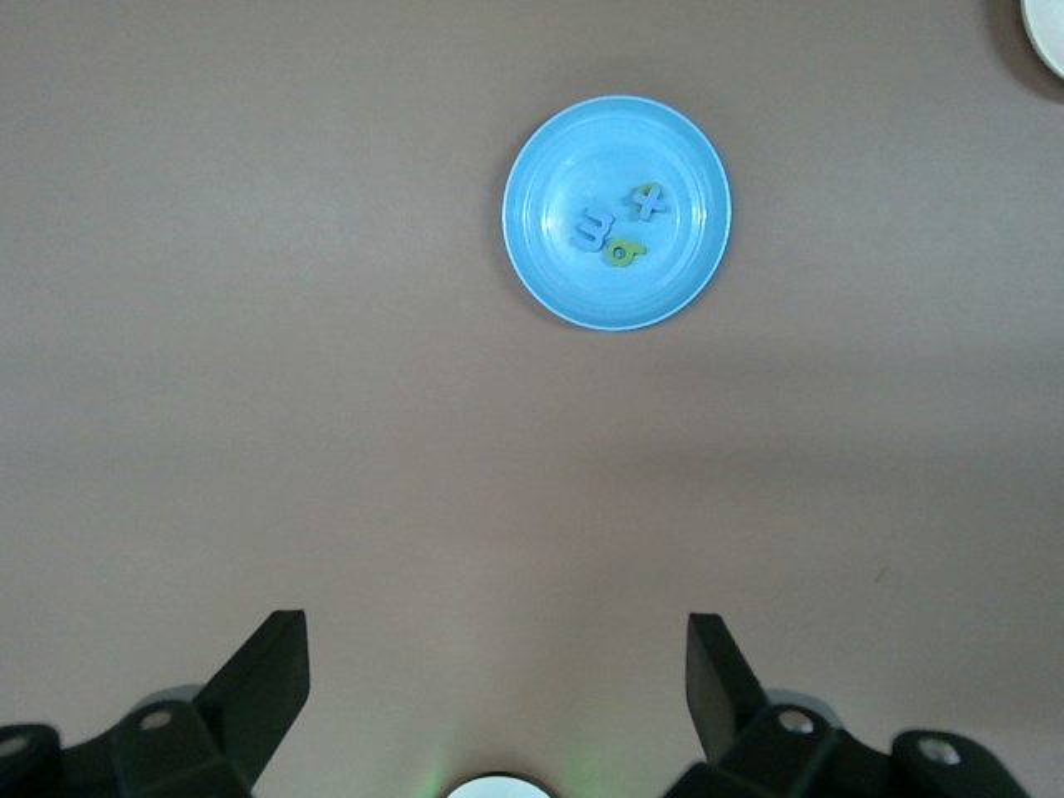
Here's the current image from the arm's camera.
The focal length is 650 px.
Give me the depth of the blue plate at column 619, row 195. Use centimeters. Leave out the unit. 57.9
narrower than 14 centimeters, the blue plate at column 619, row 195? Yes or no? no
